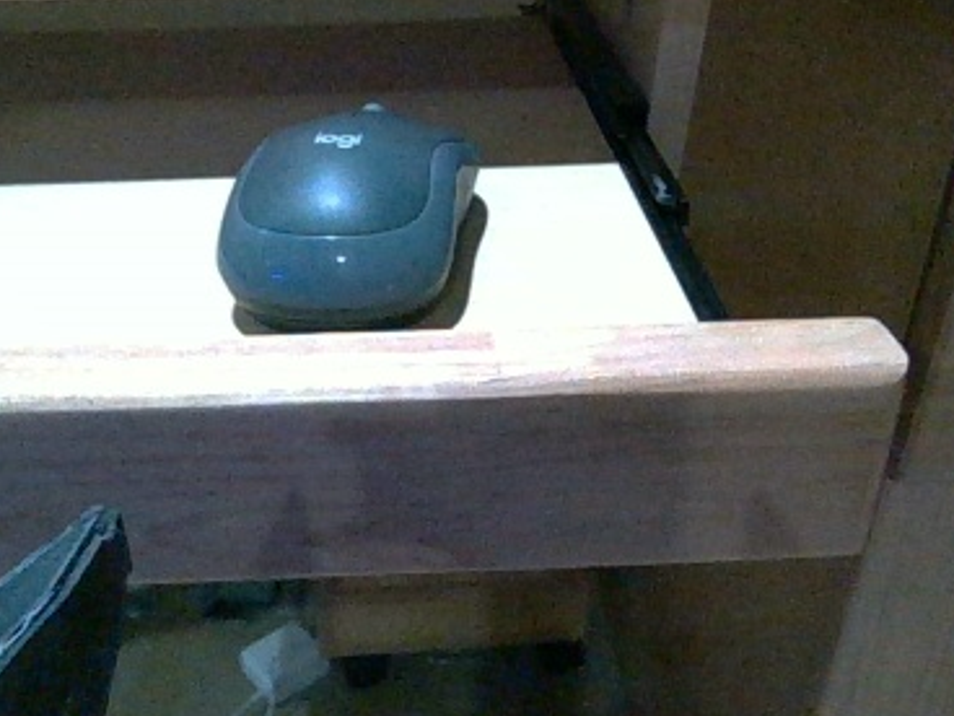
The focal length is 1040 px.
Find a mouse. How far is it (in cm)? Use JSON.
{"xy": [346, 214], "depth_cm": 23.3}
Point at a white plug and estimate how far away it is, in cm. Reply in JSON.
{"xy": [276, 678], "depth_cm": 113.2}
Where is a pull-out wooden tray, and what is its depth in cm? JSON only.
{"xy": [250, 385], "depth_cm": 19.6}
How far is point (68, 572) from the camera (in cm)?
8.8
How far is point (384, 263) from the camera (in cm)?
23.1
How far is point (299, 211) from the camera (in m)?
0.234
